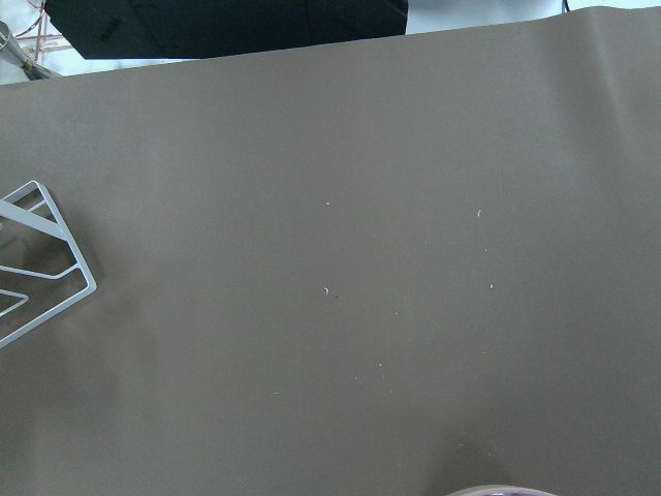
| the surface at (44, 274) depth | 47.4 centimetres |
| the surface at (331, 122) depth | 49.2 centimetres |
| the surface at (565, 111) depth | 48.2 centimetres |
| the surface at (490, 207) depth | 46.6 centimetres |
